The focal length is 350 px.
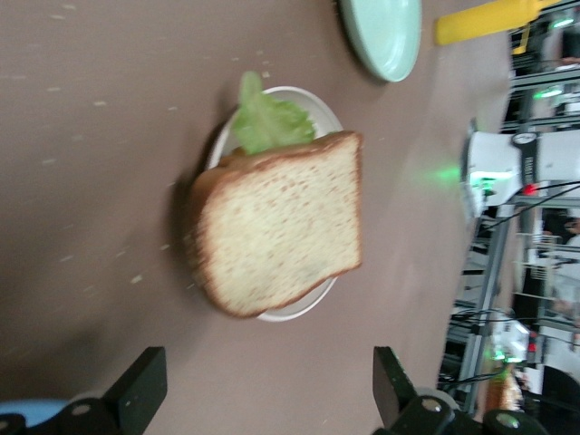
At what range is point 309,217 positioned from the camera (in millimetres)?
269

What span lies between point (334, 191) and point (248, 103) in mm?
93

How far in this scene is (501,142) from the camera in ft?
2.691

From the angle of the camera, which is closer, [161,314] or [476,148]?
[161,314]

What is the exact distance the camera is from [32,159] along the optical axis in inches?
7.20

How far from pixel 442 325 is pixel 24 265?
0.801m

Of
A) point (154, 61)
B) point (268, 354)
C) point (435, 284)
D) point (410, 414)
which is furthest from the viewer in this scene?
point (435, 284)

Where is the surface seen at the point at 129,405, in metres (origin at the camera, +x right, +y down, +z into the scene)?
(-0.055, 0.062, 0.118)

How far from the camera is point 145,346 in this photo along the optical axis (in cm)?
23.8

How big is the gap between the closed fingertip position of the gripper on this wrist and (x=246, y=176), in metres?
0.111

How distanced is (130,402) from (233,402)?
209mm

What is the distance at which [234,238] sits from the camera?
22.6cm

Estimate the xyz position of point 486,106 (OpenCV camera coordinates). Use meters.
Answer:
(0.567, -0.338, 1.023)

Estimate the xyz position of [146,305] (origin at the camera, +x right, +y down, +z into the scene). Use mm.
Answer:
(-100, 57, 238)

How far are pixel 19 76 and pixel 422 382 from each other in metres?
0.775

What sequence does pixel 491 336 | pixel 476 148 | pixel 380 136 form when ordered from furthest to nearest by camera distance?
pixel 491 336
pixel 476 148
pixel 380 136

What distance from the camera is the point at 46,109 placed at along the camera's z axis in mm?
186

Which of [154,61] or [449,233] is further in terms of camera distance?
[449,233]

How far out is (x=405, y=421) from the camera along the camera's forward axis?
9.6 cm

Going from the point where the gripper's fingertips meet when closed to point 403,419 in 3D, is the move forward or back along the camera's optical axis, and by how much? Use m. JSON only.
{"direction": "back", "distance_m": 0.067}

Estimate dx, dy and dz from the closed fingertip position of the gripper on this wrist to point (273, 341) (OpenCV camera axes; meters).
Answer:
(-0.009, 0.054, 0.176)

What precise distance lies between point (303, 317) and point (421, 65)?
478 mm

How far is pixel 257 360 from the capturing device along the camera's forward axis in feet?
1.065

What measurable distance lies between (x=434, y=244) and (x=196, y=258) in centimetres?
59.8

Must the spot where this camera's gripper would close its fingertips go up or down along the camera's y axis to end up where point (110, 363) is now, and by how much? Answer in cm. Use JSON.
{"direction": "down", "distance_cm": 2.7}

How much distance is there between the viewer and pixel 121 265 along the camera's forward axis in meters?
0.223

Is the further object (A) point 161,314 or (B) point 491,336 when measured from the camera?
(B) point 491,336
